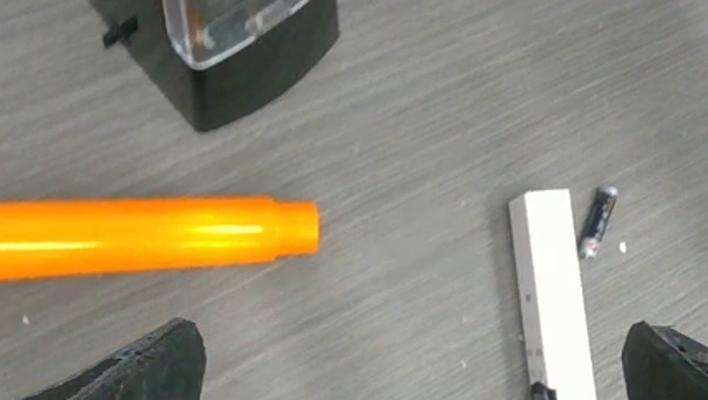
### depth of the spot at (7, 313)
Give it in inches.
13.5 in

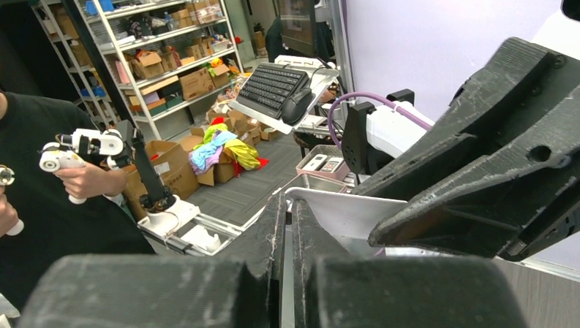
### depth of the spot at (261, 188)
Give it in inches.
100.3 in

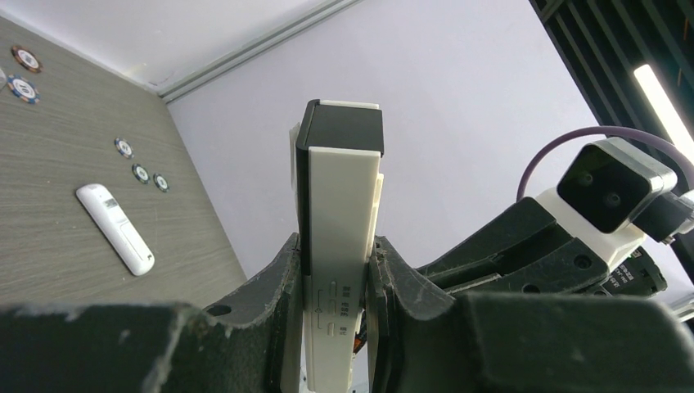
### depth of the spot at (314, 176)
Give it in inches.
3.6 in

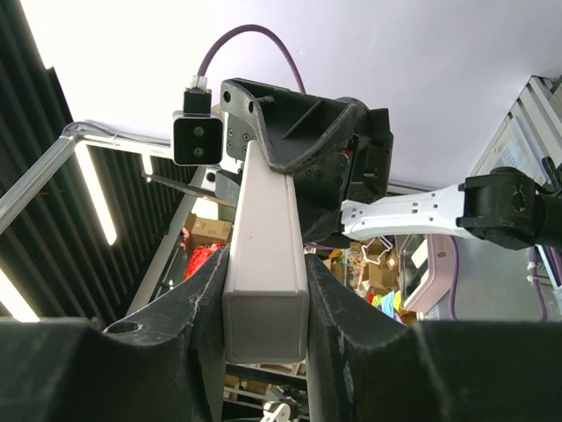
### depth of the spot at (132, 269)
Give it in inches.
158.1 in

